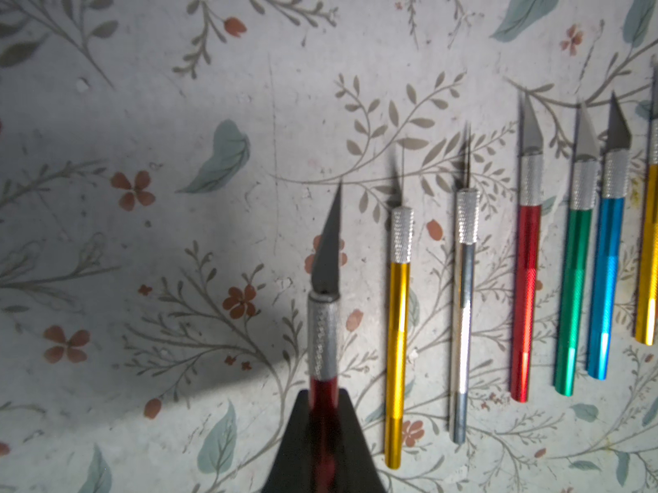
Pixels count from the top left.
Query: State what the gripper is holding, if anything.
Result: A red-handled craft knife
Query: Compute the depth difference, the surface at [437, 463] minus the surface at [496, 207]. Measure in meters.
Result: 0.021 m
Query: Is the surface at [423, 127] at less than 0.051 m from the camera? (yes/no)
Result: No
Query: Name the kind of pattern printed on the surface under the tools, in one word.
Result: Floral
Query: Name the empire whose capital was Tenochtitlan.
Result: The Aztec Empire
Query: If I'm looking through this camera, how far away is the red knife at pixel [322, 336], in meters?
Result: 0.063 m
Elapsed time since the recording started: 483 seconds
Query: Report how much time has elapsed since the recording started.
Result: 483 seconds have elapsed since the recording started.
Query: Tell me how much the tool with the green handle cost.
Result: Can't tell from the photo
